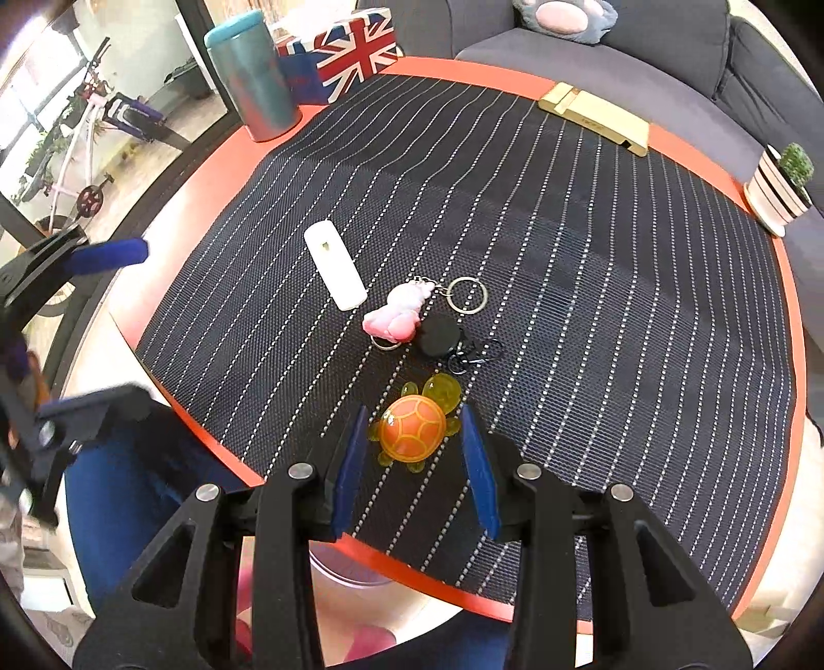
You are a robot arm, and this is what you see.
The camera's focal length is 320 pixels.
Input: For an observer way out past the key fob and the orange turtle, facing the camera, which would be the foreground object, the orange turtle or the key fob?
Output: The key fob
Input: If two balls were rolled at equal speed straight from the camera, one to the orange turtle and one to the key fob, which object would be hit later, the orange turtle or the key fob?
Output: The key fob
